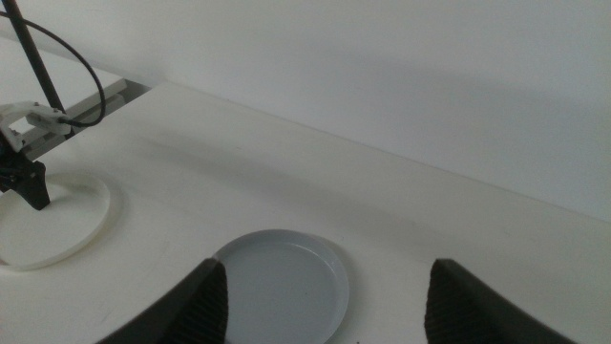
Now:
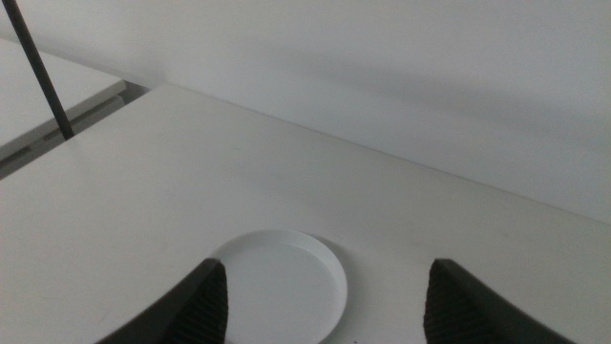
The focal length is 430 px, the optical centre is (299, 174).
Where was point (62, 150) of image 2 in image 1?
[62, 149]
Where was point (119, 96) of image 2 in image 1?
[120, 94]
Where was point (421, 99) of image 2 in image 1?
[423, 98]
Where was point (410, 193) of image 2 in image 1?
[412, 192]
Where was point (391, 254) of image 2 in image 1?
[393, 254]
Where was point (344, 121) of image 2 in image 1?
[345, 120]
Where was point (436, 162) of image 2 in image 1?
[438, 162]
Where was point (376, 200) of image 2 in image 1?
[378, 199]
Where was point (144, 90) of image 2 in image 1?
[145, 89]
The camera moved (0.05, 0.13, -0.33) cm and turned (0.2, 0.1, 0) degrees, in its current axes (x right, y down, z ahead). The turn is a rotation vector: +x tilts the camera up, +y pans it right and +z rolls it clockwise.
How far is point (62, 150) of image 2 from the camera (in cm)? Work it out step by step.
In image 1: (62, 149)
Lens distortion: small
Without the rotation = (62, 149) rotated by (-0.2, -0.1, 0) degrees = (61, 150)
Parallax in x = 61 - 62 = -1 px, too small to triangulate
Estimated depth ≈ 77.2 cm
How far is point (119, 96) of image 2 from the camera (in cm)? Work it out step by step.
In image 1: (120, 94)
Lens distortion: small
Without the rotation = (120, 94) rotated by (-0.2, -0.1, 0) degrees = (119, 95)
Parallax in y = 95 - 96 = -1 px, too small to triangulate
Estimated depth ≈ 99.7 cm
